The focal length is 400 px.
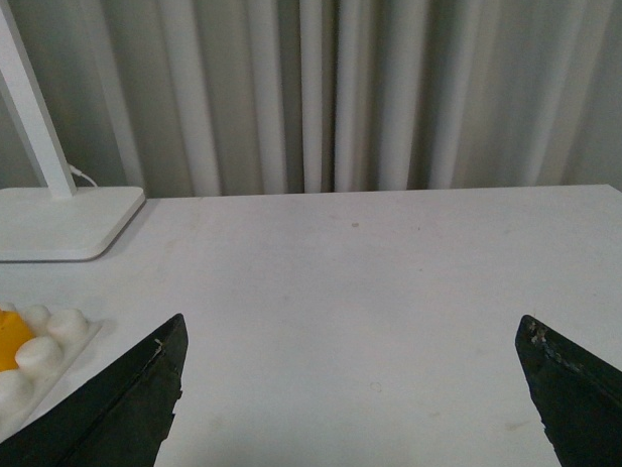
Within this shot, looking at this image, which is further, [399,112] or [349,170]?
[349,170]

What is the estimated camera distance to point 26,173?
1.983 ft

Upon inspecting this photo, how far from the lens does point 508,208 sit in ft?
1.837

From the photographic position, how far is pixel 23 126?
0.492m

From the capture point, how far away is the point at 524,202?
575 millimetres

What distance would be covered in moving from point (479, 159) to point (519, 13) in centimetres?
20.8

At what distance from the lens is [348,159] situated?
592 mm

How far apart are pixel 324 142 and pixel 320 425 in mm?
415

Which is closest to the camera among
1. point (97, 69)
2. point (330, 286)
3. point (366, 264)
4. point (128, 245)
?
point (330, 286)

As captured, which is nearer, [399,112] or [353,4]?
[353,4]

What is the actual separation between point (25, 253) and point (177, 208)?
0.189 m

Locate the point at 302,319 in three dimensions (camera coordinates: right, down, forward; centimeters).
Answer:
(-0.7, 7.8, 36.5)

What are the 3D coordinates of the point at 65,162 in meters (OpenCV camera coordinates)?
(-0.329, -0.094, 0.533)

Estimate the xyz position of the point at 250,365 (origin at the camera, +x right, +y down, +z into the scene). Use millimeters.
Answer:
(-48, 105, 318)

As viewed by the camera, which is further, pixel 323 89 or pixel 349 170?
pixel 349 170

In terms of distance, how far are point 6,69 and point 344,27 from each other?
39.6 cm

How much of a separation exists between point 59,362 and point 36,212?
0.973 ft

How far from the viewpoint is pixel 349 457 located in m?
0.252

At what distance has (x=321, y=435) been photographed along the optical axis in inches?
10.44

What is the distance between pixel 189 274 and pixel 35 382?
0.169m

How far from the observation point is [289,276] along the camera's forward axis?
1.388ft

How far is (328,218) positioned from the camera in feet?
1.767

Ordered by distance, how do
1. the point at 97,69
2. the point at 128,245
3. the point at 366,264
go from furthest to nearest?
the point at 97,69 > the point at 128,245 > the point at 366,264
